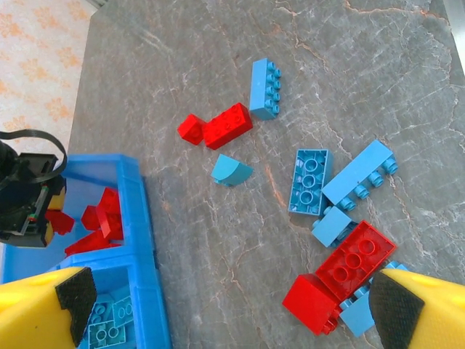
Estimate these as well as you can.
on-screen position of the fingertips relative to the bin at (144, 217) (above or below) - Below.
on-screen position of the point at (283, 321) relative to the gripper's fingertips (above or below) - Below.
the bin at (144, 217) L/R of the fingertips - Left.
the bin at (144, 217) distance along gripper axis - 26.1 centimeters.
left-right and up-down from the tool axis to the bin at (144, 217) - Left: 12.2 centimeters, down: 15.4 centimeters.
